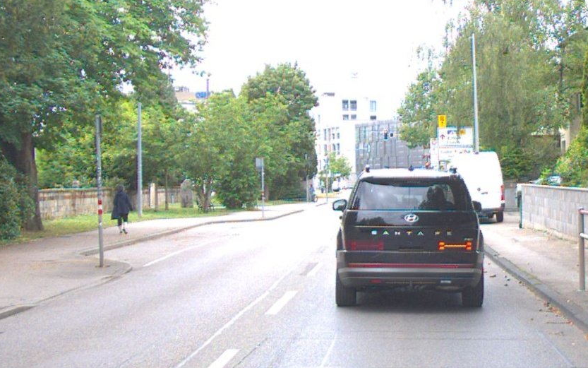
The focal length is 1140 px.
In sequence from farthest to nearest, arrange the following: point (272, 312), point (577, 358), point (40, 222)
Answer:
point (40, 222)
point (272, 312)
point (577, 358)

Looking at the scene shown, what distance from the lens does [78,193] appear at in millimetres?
56047

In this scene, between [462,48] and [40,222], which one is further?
[462,48]

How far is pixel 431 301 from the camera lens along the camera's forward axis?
14232mm

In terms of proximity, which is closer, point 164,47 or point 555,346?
point 555,346

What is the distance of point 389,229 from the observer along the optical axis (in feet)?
43.7

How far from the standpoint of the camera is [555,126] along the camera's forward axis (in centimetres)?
6185

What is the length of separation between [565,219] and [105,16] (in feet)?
57.8

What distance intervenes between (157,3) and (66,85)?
1019 cm

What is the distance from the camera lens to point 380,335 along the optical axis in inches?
433

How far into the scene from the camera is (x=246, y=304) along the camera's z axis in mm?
13888

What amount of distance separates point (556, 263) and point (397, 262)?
6582 mm

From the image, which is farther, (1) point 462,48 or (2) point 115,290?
(1) point 462,48

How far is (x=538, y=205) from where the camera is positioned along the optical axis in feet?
108

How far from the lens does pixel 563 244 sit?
23.3m

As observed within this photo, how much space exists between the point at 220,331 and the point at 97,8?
29.4m

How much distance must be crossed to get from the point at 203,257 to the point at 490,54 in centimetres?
3622

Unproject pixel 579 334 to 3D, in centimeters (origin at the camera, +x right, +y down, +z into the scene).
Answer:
(280, 141, 1096)

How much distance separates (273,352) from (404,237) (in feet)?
12.2

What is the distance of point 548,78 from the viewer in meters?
62.3

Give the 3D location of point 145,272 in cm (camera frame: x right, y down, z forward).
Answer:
(-268, 153, 2122)

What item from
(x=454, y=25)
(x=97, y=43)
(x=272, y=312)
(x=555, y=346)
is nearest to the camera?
(x=555, y=346)

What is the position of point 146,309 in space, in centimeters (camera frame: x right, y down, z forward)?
(-179, 146, 1425)
